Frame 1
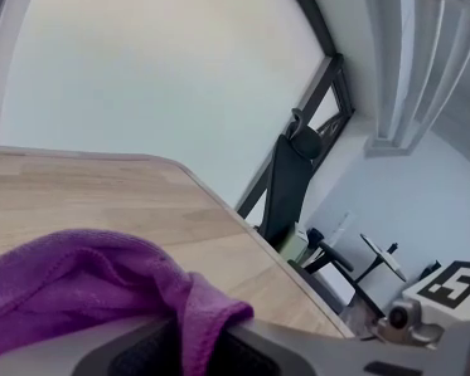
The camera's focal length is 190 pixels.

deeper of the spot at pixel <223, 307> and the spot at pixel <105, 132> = The spot at pixel <105, 132>.
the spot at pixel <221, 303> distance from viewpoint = 3.2 inches.
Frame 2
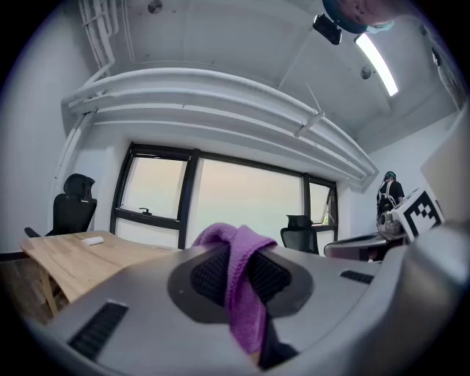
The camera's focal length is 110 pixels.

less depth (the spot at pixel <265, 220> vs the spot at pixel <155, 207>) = The spot at pixel <155, 207>.
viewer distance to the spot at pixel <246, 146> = 46.3 inches.
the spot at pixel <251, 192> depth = 57.3 inches.
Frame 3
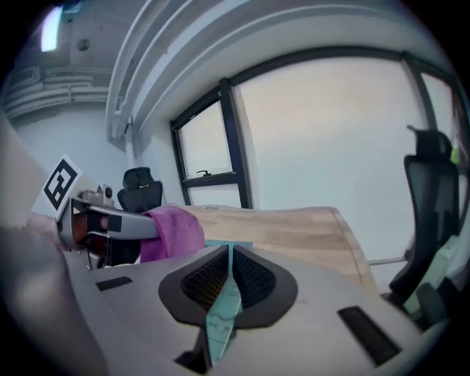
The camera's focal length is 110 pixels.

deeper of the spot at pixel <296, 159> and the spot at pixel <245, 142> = The spot at pixel <245, 142>.
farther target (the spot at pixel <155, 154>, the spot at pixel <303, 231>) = The spot at pixel <155, 154>.
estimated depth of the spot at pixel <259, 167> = 35.8 inches.
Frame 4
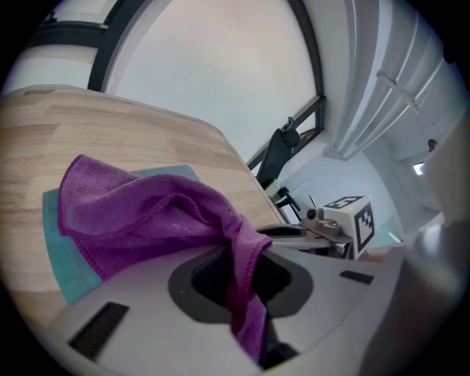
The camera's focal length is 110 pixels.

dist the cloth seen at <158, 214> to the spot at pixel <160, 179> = 1.3 inches.
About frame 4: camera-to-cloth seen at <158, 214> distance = 3.5 inches.
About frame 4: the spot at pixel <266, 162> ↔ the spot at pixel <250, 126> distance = 21.1 inches.
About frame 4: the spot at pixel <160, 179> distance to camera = 3.6 inches.
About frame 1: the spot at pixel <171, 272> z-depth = 3.6 inches.
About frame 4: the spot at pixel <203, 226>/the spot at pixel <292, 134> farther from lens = The spot at pixel <292, 134>.
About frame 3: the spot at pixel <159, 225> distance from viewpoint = 4.7 inches.
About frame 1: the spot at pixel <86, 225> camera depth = 6.1 inches.
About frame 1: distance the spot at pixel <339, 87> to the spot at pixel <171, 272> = 85.4 inches.
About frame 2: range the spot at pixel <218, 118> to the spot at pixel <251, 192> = 38.7 inches.
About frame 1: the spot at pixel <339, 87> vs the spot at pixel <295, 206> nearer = The spot at pixel <295, 206>.
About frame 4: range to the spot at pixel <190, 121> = 13.9 inches.
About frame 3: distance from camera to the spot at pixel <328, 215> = 14.1 inches.
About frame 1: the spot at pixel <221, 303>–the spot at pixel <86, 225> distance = 6.5 inches.
